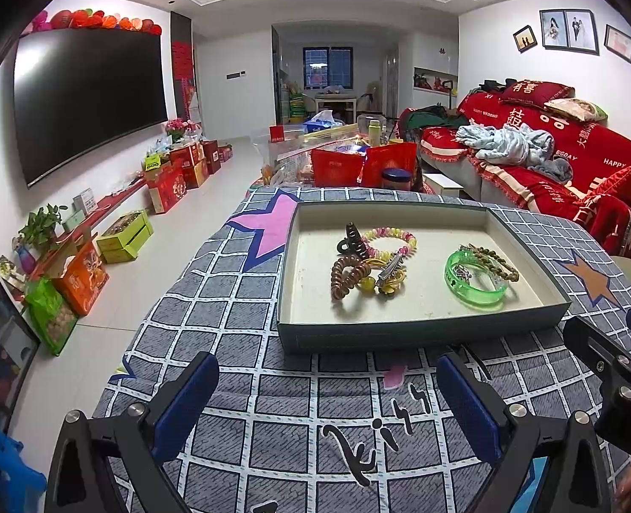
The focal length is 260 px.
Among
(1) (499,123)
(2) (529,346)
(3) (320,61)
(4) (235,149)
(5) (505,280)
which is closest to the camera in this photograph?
(2) (529,346)

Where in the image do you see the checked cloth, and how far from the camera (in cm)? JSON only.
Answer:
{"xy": [281, 412], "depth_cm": 15.4}

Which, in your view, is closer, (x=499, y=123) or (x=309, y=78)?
(x=499, y=123)

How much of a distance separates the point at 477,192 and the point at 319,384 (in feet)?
5.632

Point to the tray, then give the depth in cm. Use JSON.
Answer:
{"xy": [409, 334], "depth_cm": 18.0}

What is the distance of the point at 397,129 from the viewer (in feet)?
9.238

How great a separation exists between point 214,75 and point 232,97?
23.28 inches

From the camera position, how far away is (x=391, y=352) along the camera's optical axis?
19.2 centimetres

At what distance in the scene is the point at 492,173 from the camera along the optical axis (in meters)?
1.207

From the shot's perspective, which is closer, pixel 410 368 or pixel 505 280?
pixel 410 368

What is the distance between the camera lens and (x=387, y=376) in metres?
0.174

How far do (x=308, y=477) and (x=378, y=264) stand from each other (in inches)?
8.37

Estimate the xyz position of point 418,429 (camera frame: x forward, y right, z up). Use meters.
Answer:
(0.136, 0.068, -0.113)

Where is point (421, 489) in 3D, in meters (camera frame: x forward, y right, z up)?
(0.101, 0.062, -0.139)

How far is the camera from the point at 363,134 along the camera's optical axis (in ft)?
3.676

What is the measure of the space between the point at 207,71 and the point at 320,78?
2613 millimetres

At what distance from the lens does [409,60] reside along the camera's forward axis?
3.527 metres

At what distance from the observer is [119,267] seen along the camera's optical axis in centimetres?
131.1

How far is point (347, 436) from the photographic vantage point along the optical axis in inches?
5.44
